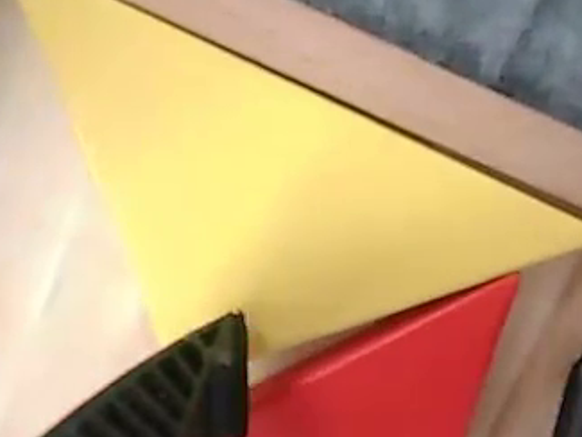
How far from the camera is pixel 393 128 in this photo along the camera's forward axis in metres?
0.12

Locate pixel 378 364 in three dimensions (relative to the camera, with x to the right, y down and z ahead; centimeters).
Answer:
(1.3, 2.2, 12.4)

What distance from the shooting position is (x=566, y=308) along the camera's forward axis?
0.13 m

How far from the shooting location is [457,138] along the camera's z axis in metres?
0.12

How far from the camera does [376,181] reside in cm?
12.3

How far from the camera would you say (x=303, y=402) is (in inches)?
4.88

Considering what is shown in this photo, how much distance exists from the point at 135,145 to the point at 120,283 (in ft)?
0.08

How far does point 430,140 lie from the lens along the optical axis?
0.12 metres

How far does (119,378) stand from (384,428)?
4.3 cm

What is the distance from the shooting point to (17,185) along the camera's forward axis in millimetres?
131

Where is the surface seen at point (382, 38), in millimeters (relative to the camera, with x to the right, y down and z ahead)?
(14, -28, 125)

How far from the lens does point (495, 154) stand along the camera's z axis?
121mm

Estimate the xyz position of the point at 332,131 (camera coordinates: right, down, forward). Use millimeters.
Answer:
(6, -13, 122)

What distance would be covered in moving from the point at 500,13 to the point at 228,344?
0.06 m

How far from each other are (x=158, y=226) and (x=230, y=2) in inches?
1.43

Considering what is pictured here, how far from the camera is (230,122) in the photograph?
0.405ft

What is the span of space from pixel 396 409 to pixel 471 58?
0.06 m

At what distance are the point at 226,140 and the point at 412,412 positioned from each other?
0.05 metres
